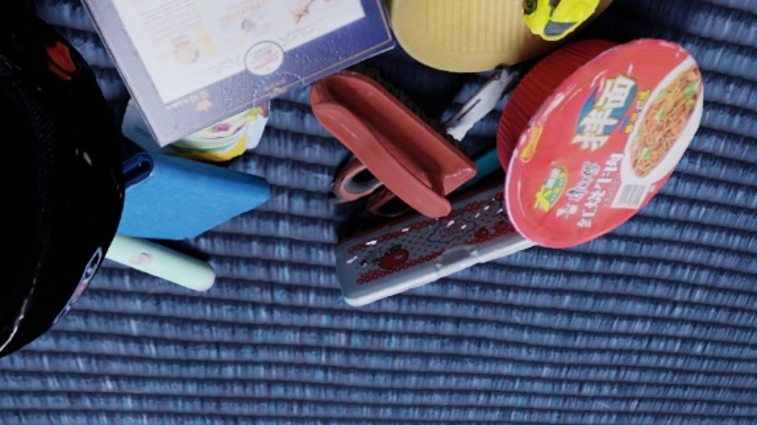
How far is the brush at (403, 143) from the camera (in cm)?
93.2
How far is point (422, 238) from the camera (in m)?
1.032
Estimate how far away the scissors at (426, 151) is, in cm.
99.6
